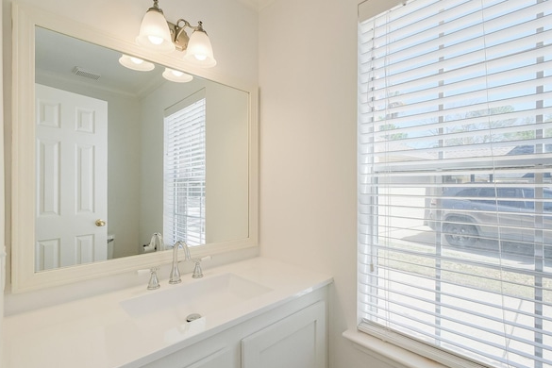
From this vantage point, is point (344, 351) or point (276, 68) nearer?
point (344, 351)

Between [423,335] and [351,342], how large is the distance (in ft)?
1.09

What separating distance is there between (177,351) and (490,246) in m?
1.07

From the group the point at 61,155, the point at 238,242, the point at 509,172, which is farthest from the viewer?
the point at 238,242

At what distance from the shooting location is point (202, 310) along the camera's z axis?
3.93 ft

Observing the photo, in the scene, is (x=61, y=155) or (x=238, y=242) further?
(x=238, y=242)

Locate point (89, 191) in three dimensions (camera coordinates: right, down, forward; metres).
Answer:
(-0.78, 0.03, 1.10)

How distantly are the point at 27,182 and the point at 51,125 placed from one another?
229 mm

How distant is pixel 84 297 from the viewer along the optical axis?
1069 mm

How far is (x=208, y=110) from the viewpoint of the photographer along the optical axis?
4.93ft

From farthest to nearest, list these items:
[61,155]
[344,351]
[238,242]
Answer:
[238,242]
[344,351]
[61,155]

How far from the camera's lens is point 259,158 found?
5.61 ft

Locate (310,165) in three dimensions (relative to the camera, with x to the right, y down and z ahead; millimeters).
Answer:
(193, -99, 1403)

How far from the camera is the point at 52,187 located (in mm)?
1003

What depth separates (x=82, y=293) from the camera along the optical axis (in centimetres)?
107

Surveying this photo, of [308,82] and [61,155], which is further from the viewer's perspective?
[308,82]

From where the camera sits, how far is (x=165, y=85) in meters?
1.32

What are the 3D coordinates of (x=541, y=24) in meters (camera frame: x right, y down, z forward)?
(0.80, -0.48, 0.76)

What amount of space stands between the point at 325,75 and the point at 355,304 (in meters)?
1.14

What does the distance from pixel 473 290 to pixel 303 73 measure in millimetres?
1257

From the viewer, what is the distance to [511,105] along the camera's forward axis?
82cm

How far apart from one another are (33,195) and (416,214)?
57.3 inches

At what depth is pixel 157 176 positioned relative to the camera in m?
1.30
